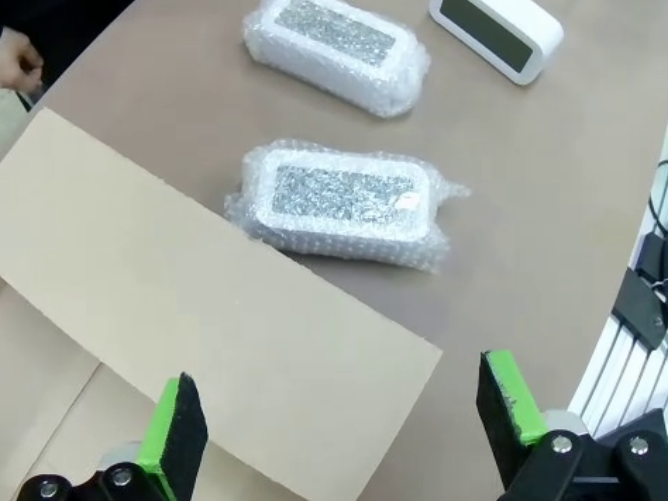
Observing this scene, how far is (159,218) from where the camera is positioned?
1.106 ft

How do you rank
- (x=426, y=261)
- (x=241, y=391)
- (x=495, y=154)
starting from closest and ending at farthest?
(x=241, y=391) < (x=426, y=261) < (x=495, y=154)

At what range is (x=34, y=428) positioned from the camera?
0.395m

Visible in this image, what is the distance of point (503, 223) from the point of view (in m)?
0.524

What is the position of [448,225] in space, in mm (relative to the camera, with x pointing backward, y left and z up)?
(-509, -117, 25)

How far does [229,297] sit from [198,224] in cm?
5.5

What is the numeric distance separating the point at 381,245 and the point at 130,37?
37.0cm

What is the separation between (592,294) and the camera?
1.677 feet

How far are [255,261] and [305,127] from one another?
0.727ft

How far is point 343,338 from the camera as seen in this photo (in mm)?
332

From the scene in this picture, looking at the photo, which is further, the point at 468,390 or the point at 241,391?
the point at 468,390

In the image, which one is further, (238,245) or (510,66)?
(510,66)

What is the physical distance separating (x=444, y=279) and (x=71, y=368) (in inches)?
14.33

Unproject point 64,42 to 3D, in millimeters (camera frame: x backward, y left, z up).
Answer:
(-604, 375, 291)

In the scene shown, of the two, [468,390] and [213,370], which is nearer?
[213,370]

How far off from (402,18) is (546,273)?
354mm

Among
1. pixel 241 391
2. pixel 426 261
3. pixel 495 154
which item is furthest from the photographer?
pixel 495 154

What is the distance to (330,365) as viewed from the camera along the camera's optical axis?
0.326 metres

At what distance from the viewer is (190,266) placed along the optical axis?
13.06 inches

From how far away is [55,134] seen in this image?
339 mm

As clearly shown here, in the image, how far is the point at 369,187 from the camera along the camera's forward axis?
1.418 ft

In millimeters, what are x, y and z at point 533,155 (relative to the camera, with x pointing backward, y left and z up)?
(-563, -235, 110)

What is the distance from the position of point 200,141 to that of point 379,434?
32.8 cm
